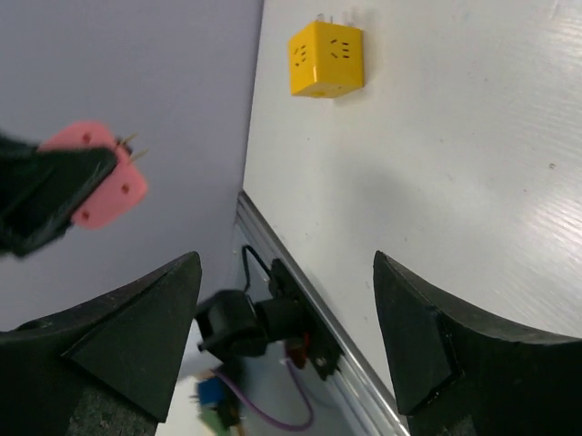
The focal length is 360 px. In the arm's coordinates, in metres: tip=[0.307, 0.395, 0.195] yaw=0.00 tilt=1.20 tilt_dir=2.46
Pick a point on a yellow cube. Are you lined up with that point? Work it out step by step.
Yellow cube: at (326, 63)
Going straight down, the gripper lands at: (550, 213)
Offset right in the image ≈ -0.197 m
Offset up in the image ≈ 0.115 m
Image right, in the arm's axes = (cos(yaw), sin(yaw)) = (cos(0.00), sin(0.00)) = (1.000, 0.000)
Image up, in the arm's axes = (-sin(yaw), cos(yaw)) = (0.000, 1.000)
Move = offset right × image right + offset up × image up = -0.197 × (1.000, 0.000) + 0.115 × (0.000, 1.000) = (-0.197, 0.115) m
Target = tip + move = (0.307, 0.395) + (-0.197, 0.115) = (0.110, 0.510) m
Distance to move = √((-0.197)² + 0.115²) = 0.228 m
Lined up (within 0.02 m)? 0.228 ≥ 0.02, so no
